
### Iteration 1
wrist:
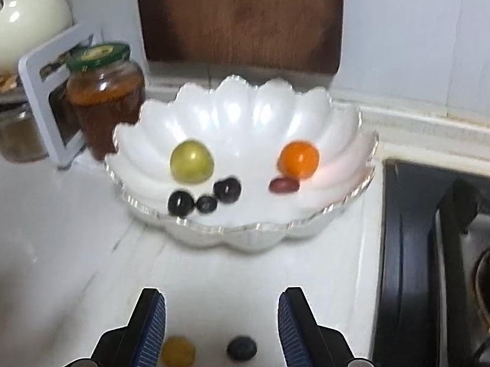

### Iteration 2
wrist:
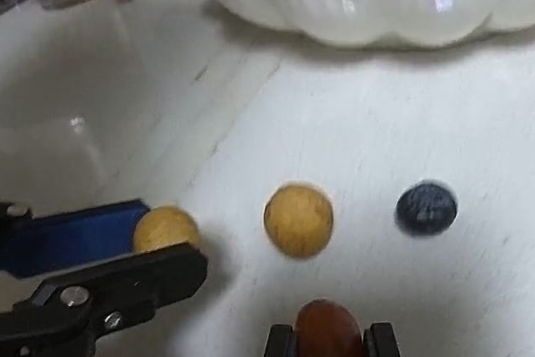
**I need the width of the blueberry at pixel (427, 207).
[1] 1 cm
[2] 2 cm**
2

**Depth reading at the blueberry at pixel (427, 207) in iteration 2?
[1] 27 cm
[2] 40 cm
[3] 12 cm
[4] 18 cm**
4

